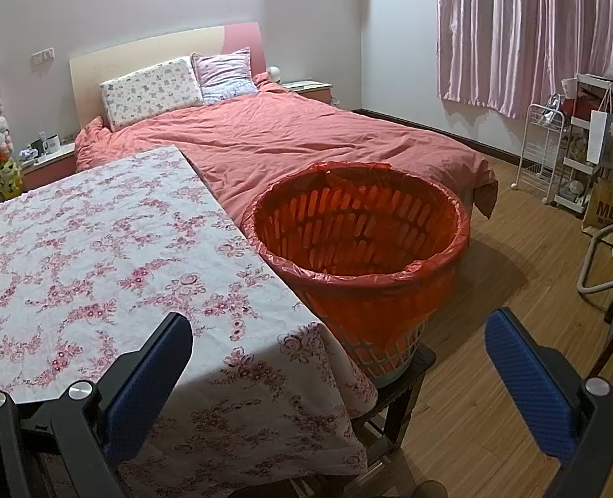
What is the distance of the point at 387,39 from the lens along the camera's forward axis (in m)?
2.779

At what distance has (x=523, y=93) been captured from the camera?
1.919 m

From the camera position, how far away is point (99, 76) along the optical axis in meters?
1.926

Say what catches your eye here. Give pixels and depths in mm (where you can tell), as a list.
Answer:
- bed (313, 139): 1470 mm
- wood floor (513, 299)
- trash basket (359, 242): 596 mm

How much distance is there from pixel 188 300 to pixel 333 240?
330mm

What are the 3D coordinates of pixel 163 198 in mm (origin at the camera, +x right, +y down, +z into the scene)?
(-209, -69, 484)

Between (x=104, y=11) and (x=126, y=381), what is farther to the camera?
(x=104, y=11)

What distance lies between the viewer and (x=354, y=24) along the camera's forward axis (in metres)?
2.891

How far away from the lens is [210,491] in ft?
0.998

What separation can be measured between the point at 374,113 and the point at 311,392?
340.0cm

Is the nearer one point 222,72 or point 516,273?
point 516,273

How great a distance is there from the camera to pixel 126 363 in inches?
3.33

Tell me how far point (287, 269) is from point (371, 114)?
333.0 cm

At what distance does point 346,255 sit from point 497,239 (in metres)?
1.293

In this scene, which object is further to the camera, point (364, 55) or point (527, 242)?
point (364, 55)

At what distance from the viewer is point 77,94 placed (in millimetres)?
1899

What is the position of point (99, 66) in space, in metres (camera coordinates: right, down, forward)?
(-1.464, -1.189, 1.904)

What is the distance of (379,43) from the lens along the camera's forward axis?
287.2cm
